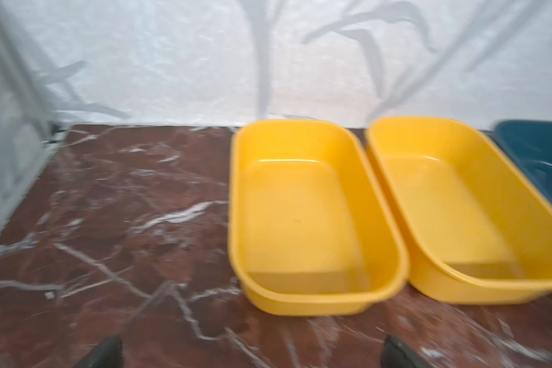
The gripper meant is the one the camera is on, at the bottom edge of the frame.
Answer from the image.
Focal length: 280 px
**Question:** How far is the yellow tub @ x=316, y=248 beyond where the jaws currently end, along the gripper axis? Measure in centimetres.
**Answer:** 20 centimetres forward.

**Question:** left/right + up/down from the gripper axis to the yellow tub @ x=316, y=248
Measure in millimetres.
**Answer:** 81 millimetres to the right, then 112 millimetres down.

